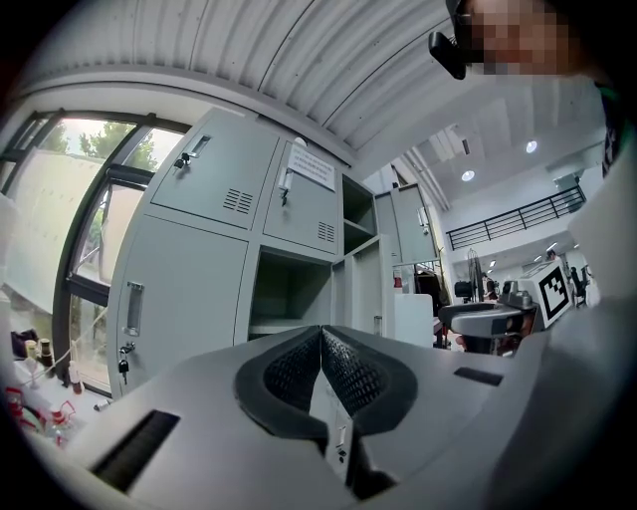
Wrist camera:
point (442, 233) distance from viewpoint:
499.2 centimetres.
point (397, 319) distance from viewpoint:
61.5 centimetres.
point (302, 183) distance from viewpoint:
50.3 centimetres.
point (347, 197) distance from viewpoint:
82.1 centimetres.
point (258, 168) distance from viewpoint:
41.4 centimetres.
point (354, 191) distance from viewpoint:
76.9 centimetres.
